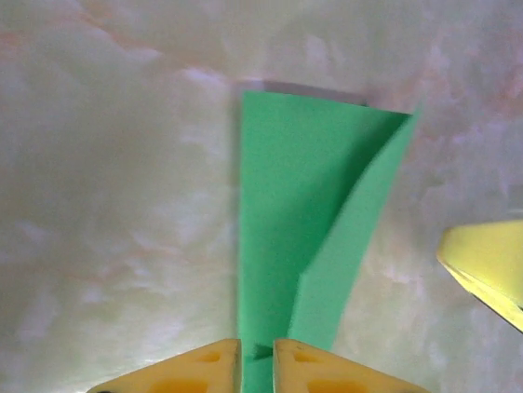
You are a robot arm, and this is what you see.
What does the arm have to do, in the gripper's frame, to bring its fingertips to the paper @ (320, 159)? 2.6 centimetres to the right, 1.9 centimetres up and 7.9 centimetres forward in the hand's frame.
